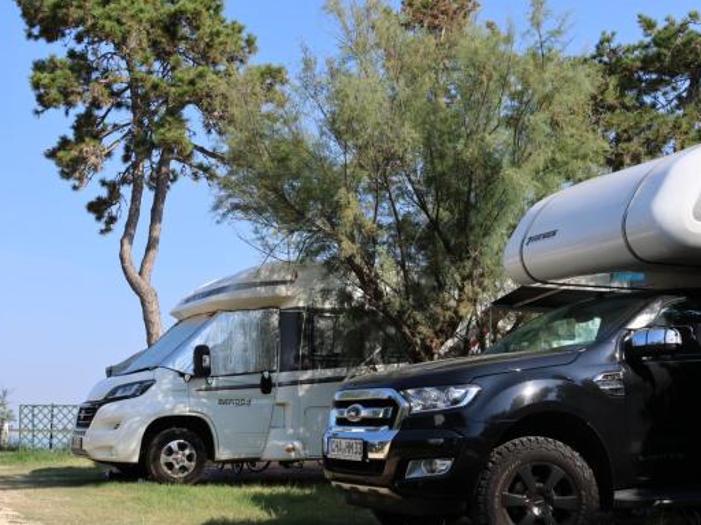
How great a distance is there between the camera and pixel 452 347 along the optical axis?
11816 mm

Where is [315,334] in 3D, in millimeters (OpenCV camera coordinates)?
(-431, 889, 12378)

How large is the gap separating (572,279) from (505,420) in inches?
85.7

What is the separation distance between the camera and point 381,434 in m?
6.74

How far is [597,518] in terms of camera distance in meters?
6.53

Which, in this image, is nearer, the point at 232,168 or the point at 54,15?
the point at 232,168

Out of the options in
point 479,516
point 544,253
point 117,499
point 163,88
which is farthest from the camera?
point 163,88

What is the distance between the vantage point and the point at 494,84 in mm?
11424

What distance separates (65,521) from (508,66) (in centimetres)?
677

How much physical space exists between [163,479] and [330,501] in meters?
2.61

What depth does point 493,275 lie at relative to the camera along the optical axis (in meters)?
11.5

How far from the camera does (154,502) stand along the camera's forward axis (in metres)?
10.1

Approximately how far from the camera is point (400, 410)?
6686mm

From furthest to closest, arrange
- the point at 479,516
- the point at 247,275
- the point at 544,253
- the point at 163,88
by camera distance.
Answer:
the point at 163,88 → the point at 247,275 → the point at 544,253 → the point at 479,516

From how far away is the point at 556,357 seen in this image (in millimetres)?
6810

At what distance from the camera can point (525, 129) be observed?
1155 centimetres

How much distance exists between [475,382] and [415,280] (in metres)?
5.30

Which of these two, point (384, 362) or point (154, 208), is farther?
point (154, 208)

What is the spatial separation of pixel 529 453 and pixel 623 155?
530 inches

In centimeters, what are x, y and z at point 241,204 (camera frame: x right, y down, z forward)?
(-132, -71, 1221)

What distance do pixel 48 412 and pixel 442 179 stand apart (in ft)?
42.1

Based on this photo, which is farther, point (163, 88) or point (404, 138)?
point (163, 88)

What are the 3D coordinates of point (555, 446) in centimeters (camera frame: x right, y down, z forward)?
(134, 120, 653)
